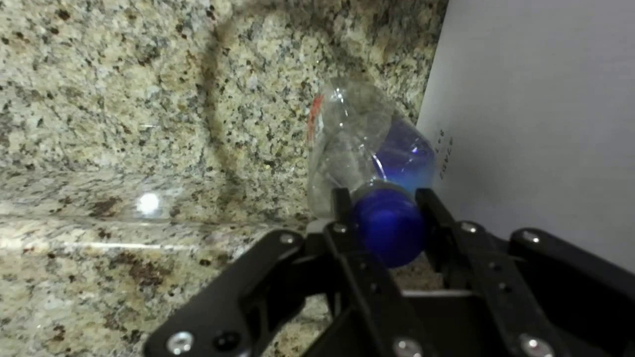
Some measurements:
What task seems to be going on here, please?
Gripping a clear bottle by its top

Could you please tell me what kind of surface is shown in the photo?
A speckled, granite-like stone surface

Depth comparison between the cap near [390, 226] and the surface at [450, 104]: which is farther?
The surface at [450, 104].

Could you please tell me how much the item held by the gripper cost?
I can't tell its price from the photo.

